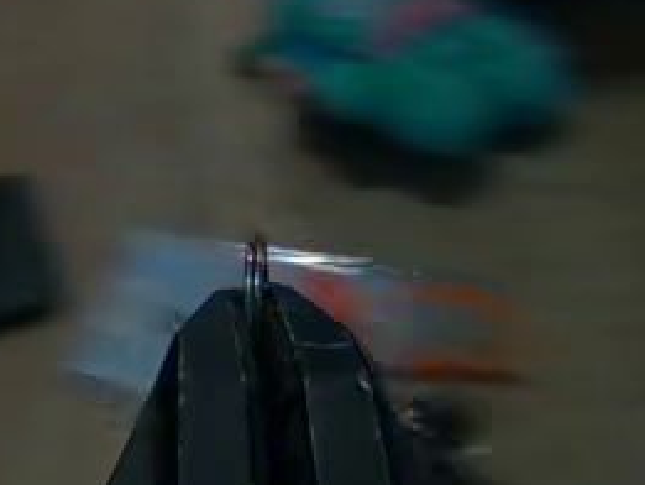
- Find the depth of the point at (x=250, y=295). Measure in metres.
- 0.106 metres, roughly.
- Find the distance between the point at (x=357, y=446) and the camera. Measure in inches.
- Close to 3.0 inches.
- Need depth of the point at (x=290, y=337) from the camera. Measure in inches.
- I'd estimate 3.5 inches.
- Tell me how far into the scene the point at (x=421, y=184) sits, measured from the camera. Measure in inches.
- About 12.1 inches from the camera.
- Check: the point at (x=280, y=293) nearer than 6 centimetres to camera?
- no
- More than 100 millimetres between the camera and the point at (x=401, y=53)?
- yes
